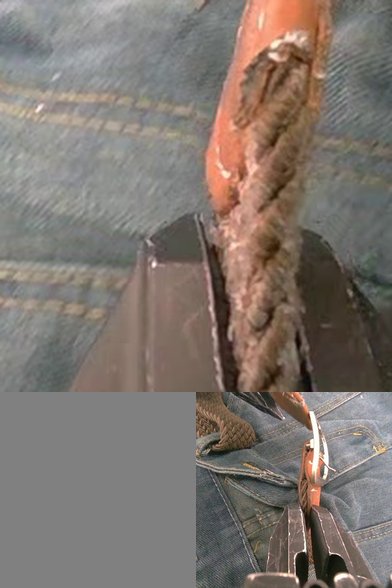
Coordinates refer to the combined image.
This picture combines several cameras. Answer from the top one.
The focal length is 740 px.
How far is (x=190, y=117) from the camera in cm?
13.8

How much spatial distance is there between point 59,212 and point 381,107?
62mm

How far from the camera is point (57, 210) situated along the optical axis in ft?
0.461

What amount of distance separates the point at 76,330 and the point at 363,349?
2.84 inches

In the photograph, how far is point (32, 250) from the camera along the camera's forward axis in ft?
0.457

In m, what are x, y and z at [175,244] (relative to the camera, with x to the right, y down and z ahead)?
(-0.002, 0.005, 0.077)

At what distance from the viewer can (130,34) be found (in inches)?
5.96

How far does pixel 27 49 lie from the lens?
0.525 feet

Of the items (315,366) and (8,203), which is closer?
(315,366)

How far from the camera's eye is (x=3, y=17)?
0.551 ft

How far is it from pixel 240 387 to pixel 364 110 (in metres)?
0.075

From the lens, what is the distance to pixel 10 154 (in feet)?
0.491

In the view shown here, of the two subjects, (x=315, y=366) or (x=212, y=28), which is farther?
(x=212, y=28)

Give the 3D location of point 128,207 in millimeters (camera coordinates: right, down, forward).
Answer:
(-12, 2, 135)

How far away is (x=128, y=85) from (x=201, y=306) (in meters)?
0.084

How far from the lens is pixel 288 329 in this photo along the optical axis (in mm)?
65
